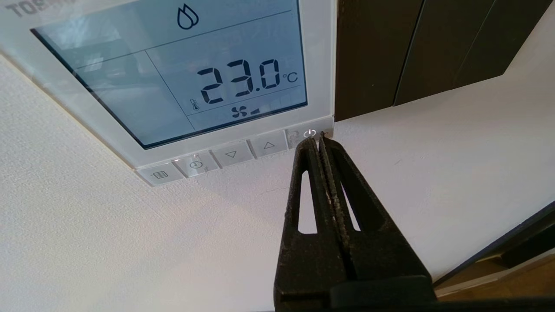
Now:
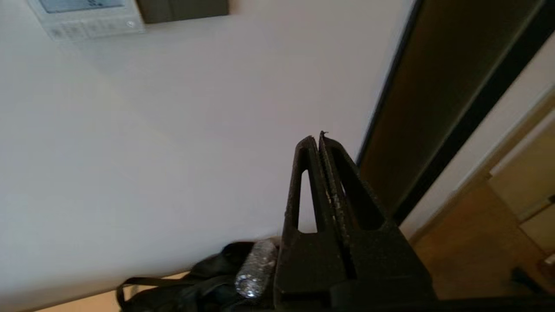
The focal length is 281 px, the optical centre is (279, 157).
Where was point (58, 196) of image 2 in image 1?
out of view
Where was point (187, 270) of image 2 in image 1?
out of view
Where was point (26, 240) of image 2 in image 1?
out of view
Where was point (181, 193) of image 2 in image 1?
hidden
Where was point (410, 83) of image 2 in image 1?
out of view
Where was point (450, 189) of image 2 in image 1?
out of view
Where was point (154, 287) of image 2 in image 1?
out of view
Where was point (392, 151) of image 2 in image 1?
out of view
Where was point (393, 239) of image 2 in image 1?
on the gripper
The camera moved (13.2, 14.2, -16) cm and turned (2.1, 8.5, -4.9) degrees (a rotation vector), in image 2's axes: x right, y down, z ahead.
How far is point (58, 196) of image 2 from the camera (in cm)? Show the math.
Match in image 1: out of view, so can't triangulate
Estimated depth ≈ 48.6 cm
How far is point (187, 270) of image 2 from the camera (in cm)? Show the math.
Match in image 1: out of view, so can't triangulate
Estimated depth ≈ 85.5 cm
